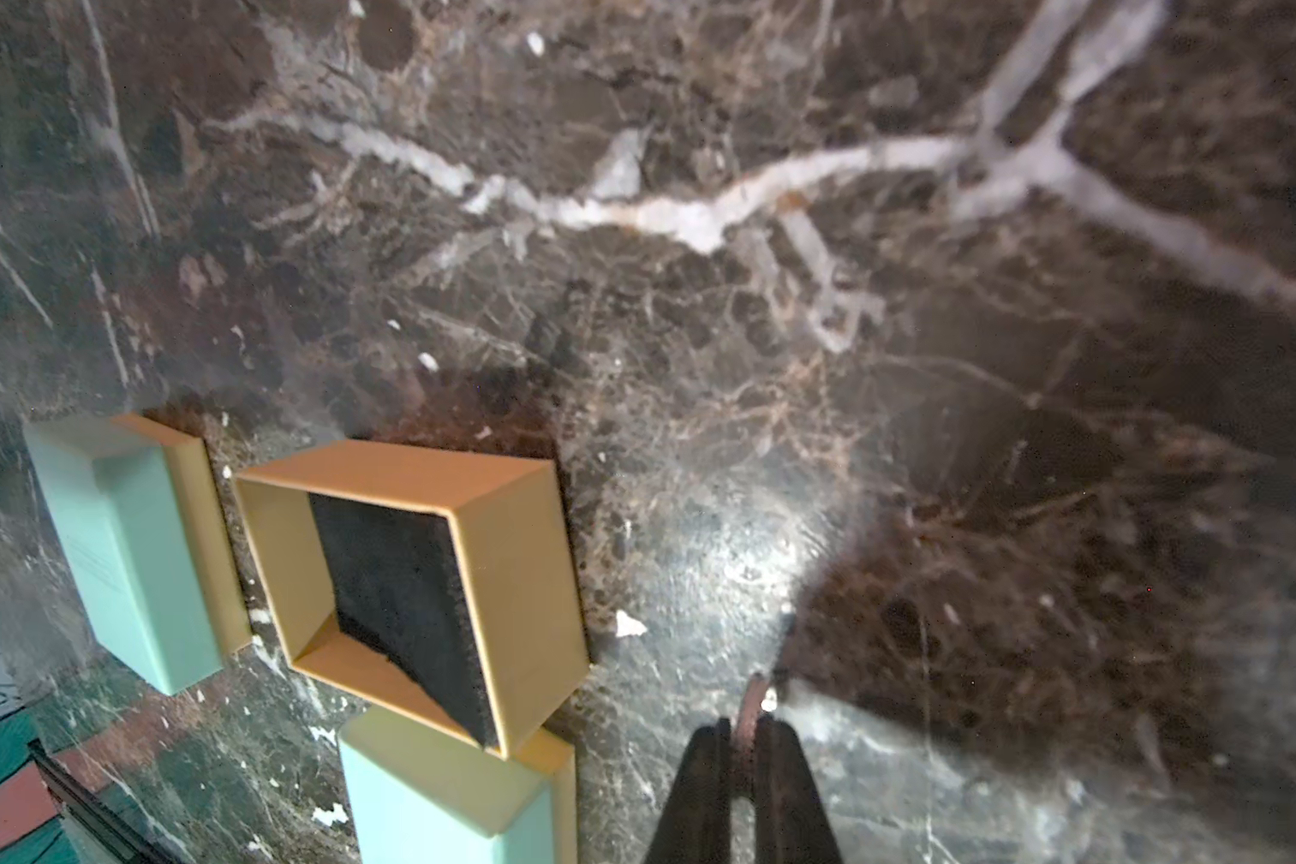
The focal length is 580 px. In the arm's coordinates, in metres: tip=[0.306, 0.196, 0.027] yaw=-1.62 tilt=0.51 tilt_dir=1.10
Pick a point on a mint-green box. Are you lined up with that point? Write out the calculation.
Mint-green box: pixel (453, 813)
Going straight down, the gripper lands at: (753, 730)
Offset right in the image ≈ -0.061 m
Offset up in the image ≈ -0.032 m
Image right, in the arm's axes = (cos(yaw), sin(yaw)) = (cos(-1.62), sin(-1.62)) = (-0.049, -0.999)
Image up, in the arm's axes = (-sin(yaw), cos(yaw)) = (0.999, -0.049)
Move = offset right × image right + offset up × image up = -0.061 × (-0.049, -0.999) + (-0.032) × (0.999, -0.049) = (-0.029, 0.063) m
New position = tip + move = (0.306, 0.196) + (-0.029, 0.063) = (0.277, 0.259) m
Distance to move = √((-0.029)² + 0.063²) = 0.069 m
Lined up (within 0.02 m)? 0.069 ≥ 0.02, so no
